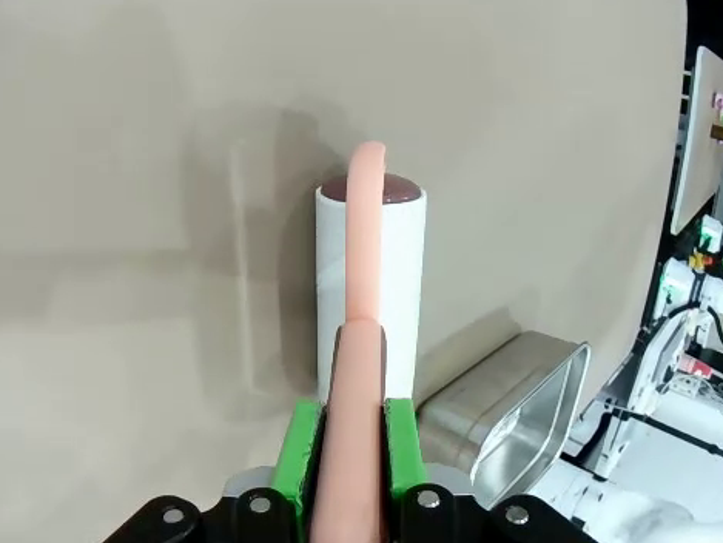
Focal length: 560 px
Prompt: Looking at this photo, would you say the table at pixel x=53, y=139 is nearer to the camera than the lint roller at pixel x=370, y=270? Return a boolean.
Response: true

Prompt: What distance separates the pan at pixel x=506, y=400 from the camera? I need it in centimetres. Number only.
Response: 34.7

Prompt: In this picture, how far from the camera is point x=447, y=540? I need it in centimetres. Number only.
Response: 9.2

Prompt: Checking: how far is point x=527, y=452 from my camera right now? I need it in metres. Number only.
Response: 0.466

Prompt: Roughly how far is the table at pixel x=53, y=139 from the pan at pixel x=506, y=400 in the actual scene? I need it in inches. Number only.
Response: 11.8

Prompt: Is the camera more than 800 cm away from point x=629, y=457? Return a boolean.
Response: false

